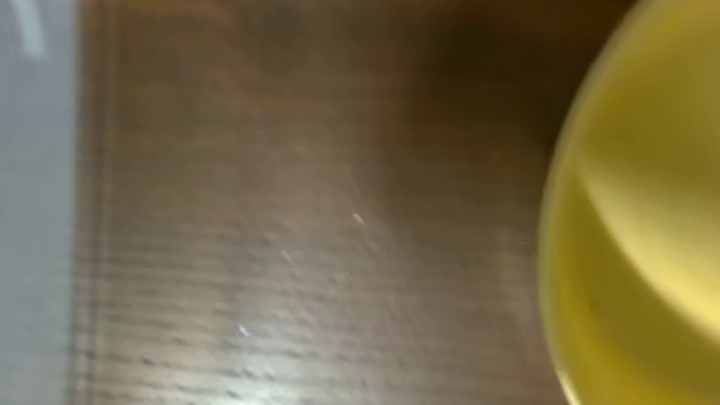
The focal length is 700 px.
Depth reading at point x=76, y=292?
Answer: 16.4 centimetres
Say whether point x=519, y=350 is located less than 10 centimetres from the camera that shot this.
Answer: No
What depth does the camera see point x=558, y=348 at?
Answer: 11.4 centimetres
